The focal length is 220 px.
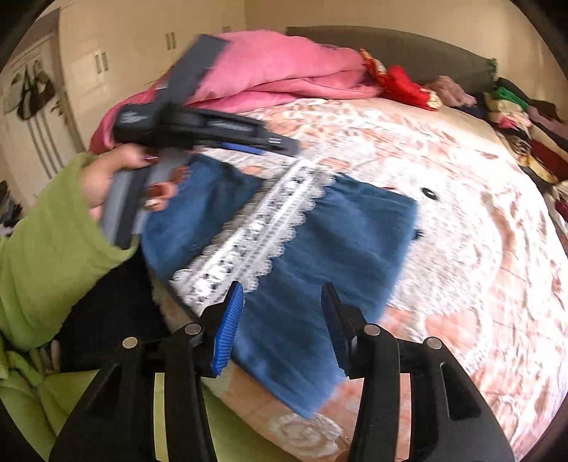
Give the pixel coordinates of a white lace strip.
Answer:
(262, 231)

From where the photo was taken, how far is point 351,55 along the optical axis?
0.771m

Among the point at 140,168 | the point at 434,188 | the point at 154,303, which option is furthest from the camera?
the point at 434,188

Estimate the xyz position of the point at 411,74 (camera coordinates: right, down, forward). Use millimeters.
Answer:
(1091, -1343, 1217)

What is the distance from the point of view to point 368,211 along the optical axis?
208 mm

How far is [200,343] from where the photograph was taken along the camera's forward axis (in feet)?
0.235

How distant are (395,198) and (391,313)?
0.122m

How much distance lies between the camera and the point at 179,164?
0.541 feet

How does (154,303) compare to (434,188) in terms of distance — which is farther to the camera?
(434,188)

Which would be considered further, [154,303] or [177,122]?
[154,303]

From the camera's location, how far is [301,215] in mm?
211

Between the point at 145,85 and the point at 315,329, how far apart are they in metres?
2.447

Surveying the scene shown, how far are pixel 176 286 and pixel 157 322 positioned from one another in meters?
0.101

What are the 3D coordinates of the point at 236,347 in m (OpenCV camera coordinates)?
(-0.033, 0.084, 0.143)

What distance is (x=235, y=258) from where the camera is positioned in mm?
195

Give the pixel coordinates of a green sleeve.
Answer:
(46, 248)

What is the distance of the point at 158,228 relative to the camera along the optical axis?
0.232 m

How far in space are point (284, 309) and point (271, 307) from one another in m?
0.011

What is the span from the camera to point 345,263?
174 mm
